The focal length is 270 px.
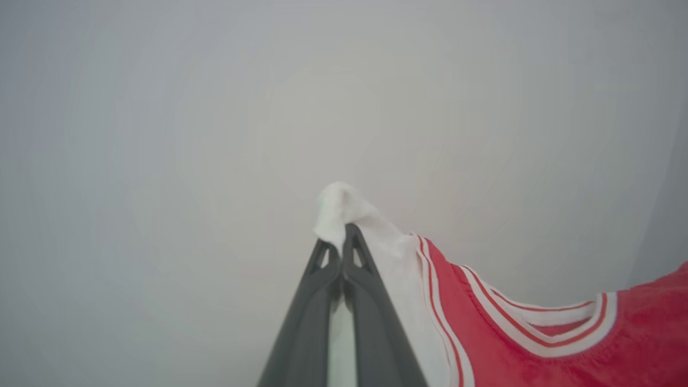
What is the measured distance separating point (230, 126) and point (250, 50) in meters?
0.089

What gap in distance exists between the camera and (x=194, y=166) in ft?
1.058

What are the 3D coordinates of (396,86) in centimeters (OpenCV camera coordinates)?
(6.7, -13.6, 34.4)

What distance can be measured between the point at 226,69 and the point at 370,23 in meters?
0.178

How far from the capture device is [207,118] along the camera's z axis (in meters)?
0.314

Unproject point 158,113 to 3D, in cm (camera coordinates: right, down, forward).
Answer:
(-20.9, -9.0, 30.4)

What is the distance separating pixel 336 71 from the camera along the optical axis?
0.326 meters

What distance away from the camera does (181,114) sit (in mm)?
308

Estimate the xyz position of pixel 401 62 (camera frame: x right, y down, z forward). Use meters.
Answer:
(0.073, -0.164, 0.337)

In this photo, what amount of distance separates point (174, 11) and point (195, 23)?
0.079 ft

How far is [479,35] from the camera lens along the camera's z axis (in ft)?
1.129

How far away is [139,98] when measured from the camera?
29.7 cm

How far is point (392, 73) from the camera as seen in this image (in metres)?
0.339

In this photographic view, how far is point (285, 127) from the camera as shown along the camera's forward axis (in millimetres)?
332

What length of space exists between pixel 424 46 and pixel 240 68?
8.88 inches

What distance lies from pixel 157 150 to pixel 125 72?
9.0 centimetres

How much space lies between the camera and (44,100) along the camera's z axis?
27.5 cm

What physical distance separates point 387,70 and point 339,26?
3.02 inches
